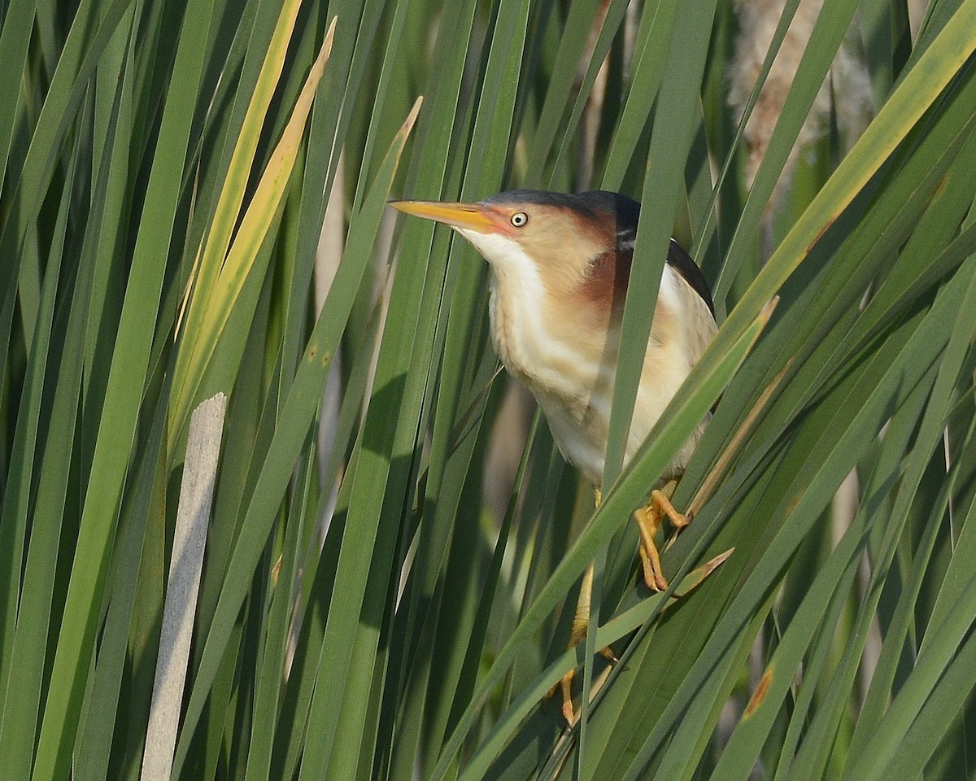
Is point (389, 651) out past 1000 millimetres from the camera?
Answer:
no
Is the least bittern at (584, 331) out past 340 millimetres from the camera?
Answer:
yes
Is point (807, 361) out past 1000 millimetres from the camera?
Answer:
no
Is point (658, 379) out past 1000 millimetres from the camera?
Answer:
no
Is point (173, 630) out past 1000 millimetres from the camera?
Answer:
no
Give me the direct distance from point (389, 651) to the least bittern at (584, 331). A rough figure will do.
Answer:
20 centimetres
